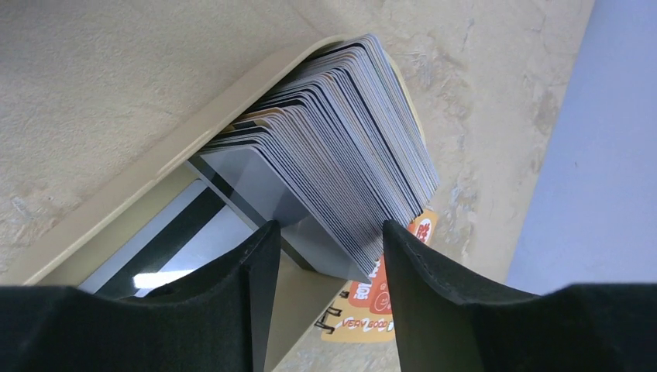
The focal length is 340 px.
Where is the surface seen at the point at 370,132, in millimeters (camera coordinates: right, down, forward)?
(14, -23, 132)

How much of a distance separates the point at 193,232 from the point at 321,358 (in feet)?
0.449

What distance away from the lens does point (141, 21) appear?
4.99 inches

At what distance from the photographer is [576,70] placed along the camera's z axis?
37.1cm

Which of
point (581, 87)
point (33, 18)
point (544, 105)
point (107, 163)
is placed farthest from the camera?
point (581, 87)

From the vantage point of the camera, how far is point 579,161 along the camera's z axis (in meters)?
0.363

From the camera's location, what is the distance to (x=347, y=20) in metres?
0.181

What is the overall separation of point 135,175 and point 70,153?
0.096 feet

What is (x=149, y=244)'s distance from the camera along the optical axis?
146mm

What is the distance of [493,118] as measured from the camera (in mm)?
290

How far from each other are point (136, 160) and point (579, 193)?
16.14 inches

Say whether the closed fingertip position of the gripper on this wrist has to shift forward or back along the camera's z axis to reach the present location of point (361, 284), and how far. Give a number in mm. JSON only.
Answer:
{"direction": "forward", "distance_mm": 71}

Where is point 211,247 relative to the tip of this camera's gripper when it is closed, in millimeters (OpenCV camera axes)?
(-58, 12, 12)

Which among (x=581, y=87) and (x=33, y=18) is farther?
(x=581, y=87)

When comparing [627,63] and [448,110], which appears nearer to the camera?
[448,110]

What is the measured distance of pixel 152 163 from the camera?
0.119 metres

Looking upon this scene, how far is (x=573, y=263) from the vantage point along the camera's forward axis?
0.354 m

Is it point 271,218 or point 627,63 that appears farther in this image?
point 627,63

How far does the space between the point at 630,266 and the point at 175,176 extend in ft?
1.313

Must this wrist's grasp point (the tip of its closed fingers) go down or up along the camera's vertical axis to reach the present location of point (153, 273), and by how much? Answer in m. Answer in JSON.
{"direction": "down", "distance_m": 0.022}

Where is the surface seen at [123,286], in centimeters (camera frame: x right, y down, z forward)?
(-9.1, 4.1, 14.4)

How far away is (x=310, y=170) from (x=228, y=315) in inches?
2.35

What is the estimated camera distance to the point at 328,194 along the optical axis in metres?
0.128

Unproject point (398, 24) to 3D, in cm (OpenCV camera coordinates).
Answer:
(3.9, -10.1, 20.2)

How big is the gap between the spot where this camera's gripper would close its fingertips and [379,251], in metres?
0.025

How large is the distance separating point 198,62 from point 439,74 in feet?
0.537

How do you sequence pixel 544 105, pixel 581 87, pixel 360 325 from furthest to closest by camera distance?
pixel 581 87 > pixel 544 105 > pixel 360 325
